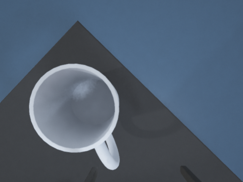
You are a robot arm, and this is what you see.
> How far is the mug at pixel (77, 111) displaced sideways from the gripper fingers? Reply in plain English.
The side offset from the fingertips to the mug at pixel (77, 111) works out to 2.9 inches to the left.
> Please report the distance between the lens and the mug at pixel (77, 111). Reply in plain English.
Measured from the camera, the mug at pixel (77, 111) is 7.8 inches away.
